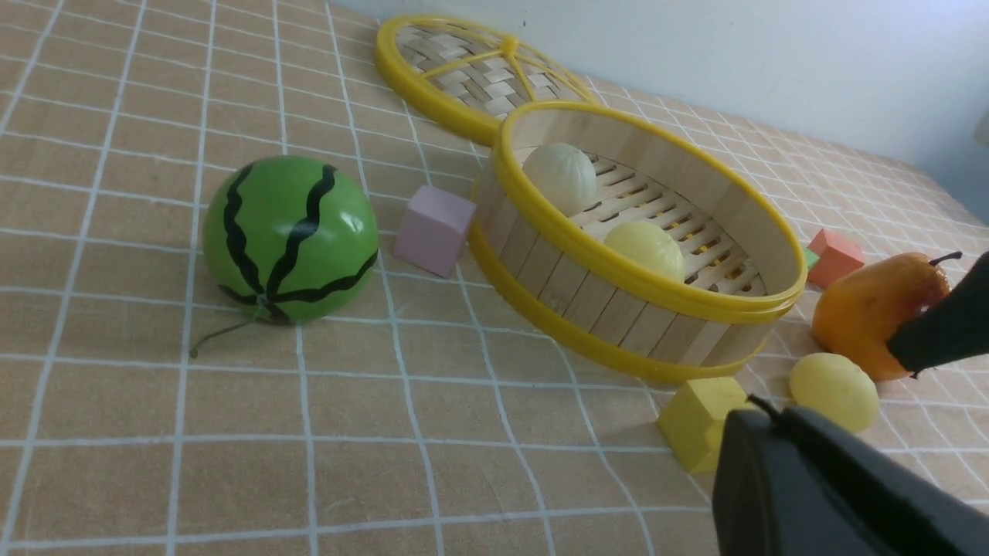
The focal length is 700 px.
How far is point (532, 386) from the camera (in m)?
0.365
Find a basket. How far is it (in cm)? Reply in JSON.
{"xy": [667, 330], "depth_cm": 38.6}
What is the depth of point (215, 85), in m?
0.472
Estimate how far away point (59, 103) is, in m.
0.394
